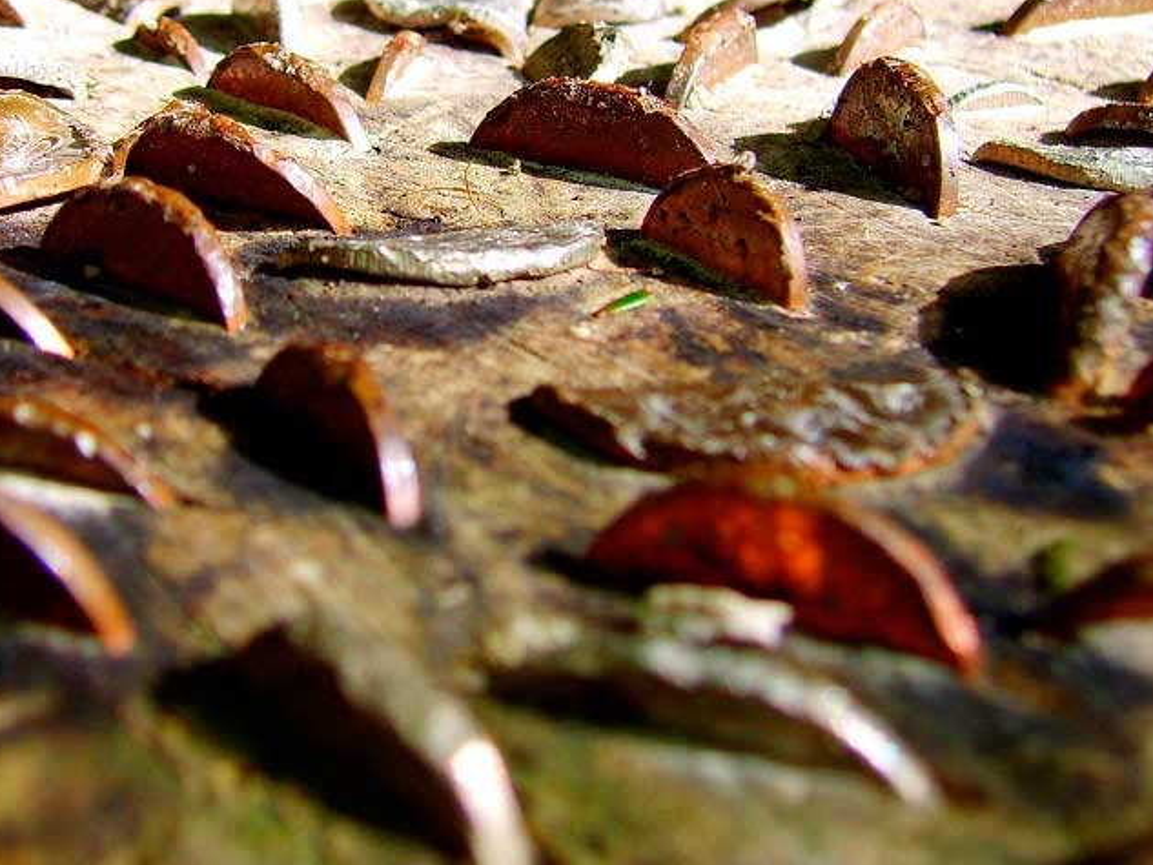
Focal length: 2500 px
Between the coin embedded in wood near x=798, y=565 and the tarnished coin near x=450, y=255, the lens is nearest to the coin embedded in wood.
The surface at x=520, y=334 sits 16 centimeters from the camera.
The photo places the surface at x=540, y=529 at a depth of 14 centimeters.
